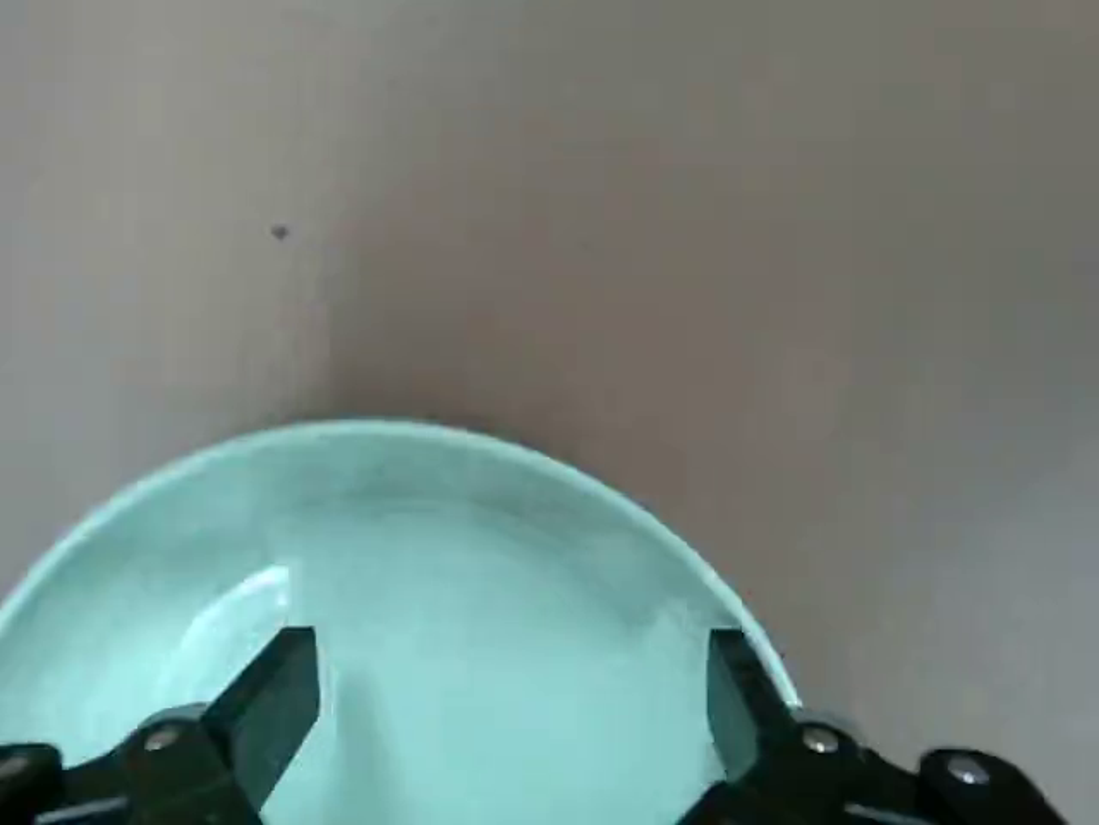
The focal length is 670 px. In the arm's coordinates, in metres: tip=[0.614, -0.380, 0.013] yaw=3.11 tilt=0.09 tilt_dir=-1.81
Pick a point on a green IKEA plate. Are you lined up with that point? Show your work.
Green IKEA plate: at (512, 623)
Spot straight below the gripper: (519, 622)
Gap right in the image ≈ -0.001 m
Gap up in the image ≈ 0.000 m
Image right, in the arm's axes = (cos(yaw), sin(yaw)) = (cos(3.11), sin(3.11)) = (-1.000, 0.032)
Image up, in the arm's axes = (-sin(yaw), cos(yaw)) = (-0.032, -1.000)
Move = gap right × image right + gap up × image up = -0.001 × (-1.000, 0.032) + 0.000 × (-0.032, -1.000) = (0.001, 0.000) m
Goal = tip + move = (0.614, -0.380) + (0.001, 0.000) = (0.615, -0.380) m
Distance to move = √(0.001² + 0.000²) = 0.001 m
Lined up (within 0.02 m)? 0.001 < 0.02, so yes
